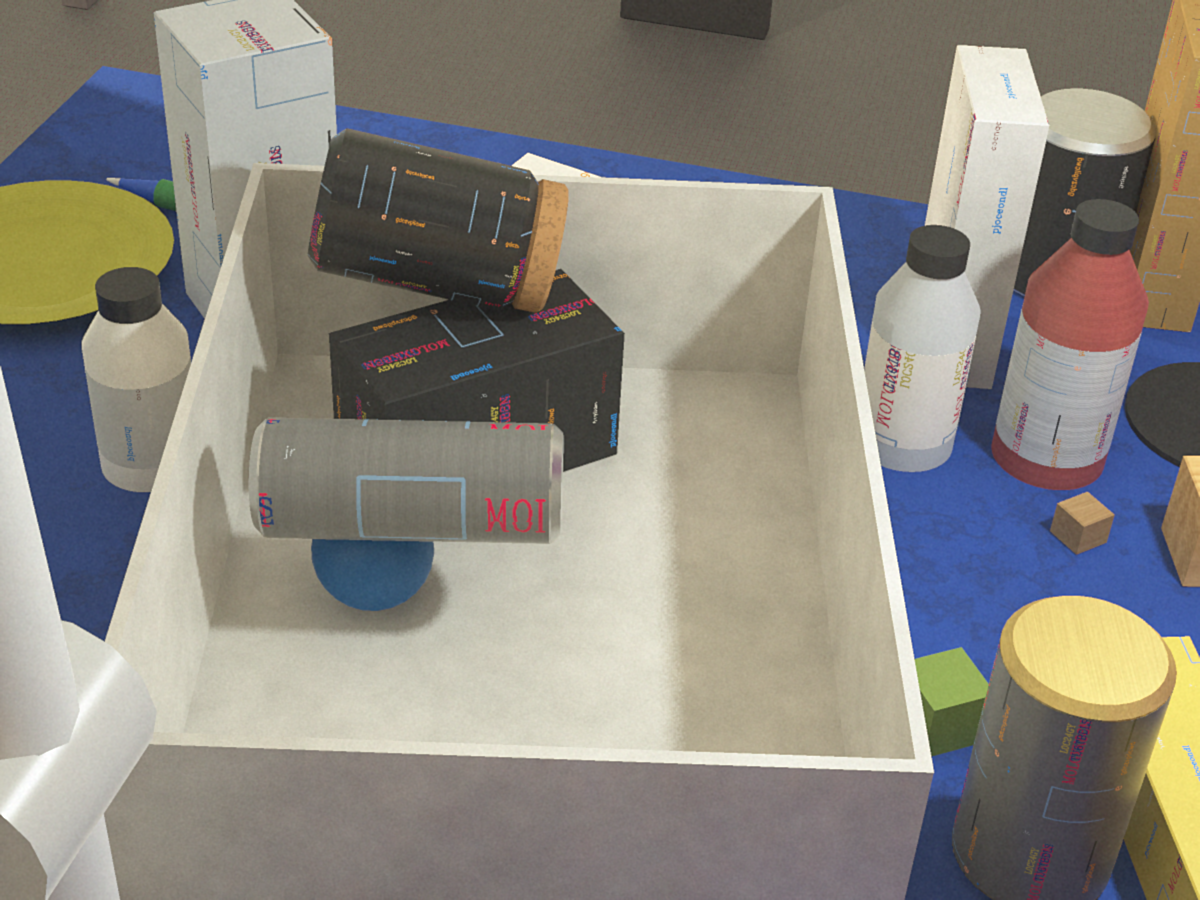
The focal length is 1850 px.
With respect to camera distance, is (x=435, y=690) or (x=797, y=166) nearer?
(x=435, y=690)

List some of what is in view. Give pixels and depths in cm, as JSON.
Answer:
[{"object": "cube", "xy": [1082, 523], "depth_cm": 91.2}]

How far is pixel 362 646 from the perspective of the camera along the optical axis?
2.780ft

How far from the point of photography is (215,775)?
65.1 centimetres

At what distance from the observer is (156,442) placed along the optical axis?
35.93 inches

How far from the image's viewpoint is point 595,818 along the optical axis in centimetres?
66.4

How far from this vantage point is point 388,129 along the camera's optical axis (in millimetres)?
1230

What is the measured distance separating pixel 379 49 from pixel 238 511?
1953 millimetres

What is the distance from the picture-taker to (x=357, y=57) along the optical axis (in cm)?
273.6

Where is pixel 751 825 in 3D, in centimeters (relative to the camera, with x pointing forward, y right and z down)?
(66.5, 5.5, 13.5)

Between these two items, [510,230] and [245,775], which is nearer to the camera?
[245,775]

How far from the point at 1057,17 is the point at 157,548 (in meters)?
2.500

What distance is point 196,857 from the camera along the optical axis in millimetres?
680

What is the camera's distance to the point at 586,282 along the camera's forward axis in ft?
3.251

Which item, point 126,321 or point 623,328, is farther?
point 623,328

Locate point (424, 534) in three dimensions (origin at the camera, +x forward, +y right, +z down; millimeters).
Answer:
(801, -76, 37)

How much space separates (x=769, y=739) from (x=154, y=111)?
26.20 inches

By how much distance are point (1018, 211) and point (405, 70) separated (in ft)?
6.149
